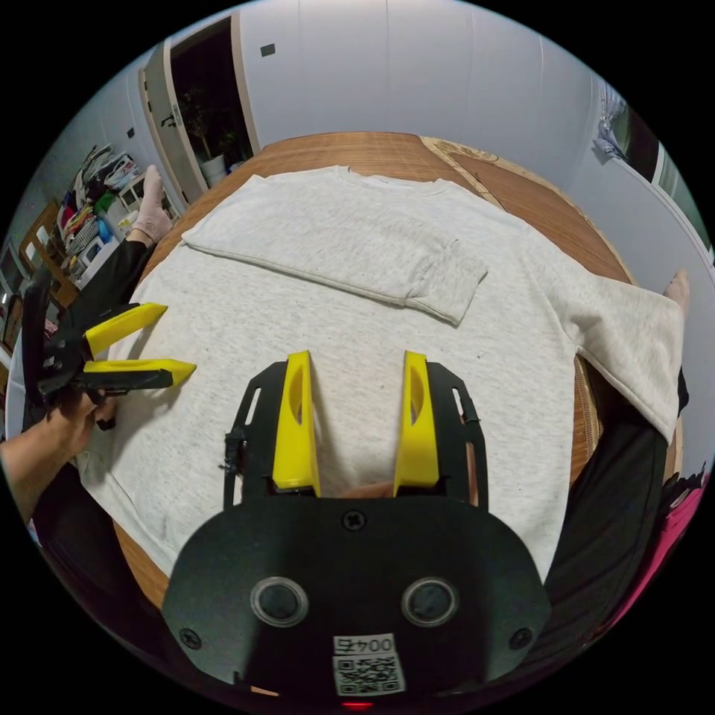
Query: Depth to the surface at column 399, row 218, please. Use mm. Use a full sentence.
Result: The surface at column 399, row 218 has a depth from the camera of 273 mm.
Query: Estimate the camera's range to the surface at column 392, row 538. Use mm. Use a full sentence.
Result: Seen from the camera, the surface at column 392, row 538 lies at a depth of 42 mm.
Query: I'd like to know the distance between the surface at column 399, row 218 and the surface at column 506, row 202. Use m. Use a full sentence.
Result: The actual distance between the surface at column 399, row 218 and the surface at column 506, row 202 is close to 0.409 m.
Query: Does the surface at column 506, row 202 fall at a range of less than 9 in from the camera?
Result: Nope
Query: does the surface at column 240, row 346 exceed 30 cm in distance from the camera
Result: Nope
